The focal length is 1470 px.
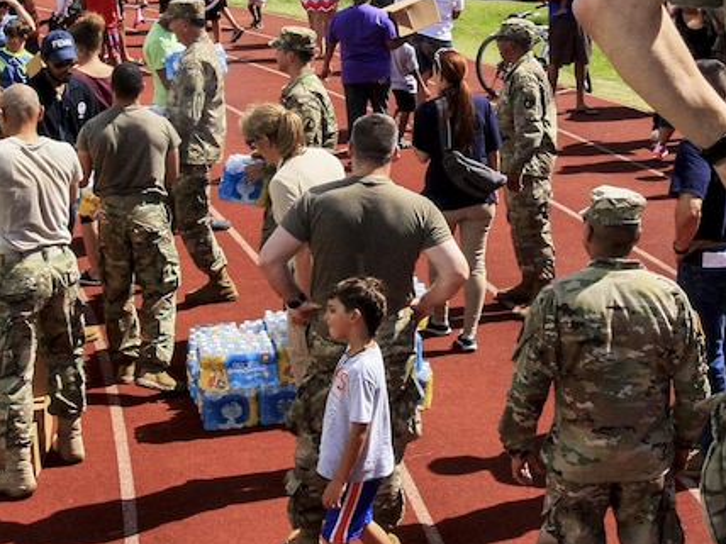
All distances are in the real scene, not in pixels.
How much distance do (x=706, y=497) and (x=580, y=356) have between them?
8.78ft

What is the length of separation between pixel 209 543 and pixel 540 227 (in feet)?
13.0

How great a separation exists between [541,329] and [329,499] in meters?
1.21

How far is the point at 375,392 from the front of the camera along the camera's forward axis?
6228mm

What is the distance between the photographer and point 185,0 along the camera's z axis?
1096 centimetres

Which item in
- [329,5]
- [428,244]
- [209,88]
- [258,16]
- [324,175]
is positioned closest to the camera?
[428,244]

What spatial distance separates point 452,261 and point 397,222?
0.33 meters

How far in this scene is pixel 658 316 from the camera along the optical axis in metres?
5.74

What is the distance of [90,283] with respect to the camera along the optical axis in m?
11.9

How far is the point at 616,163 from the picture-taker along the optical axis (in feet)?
50.8

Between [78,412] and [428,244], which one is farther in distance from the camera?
[78,412]

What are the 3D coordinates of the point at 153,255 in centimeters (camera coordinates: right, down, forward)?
(-136, -11, 960)

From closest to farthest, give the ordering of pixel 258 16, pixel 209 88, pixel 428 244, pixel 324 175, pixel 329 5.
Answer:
pixel 428 244 → pixel 324 175 → pixel 209 88 → pixel 329 5 → pixel 258 16

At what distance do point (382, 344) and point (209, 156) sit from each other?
188 inches

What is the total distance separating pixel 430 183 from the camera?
32.7 feet

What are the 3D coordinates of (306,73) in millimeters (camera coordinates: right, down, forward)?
(-415, -1453, 10685)

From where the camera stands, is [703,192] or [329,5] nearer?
[703,192]

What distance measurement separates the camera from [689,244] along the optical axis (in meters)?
7.74

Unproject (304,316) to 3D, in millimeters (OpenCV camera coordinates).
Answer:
(-280, 209, 7087)

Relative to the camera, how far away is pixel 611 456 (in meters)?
5.81

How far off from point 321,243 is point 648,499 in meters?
2.00

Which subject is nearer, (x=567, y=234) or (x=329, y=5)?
(x=567, y=234)

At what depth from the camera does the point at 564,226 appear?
13.3 m
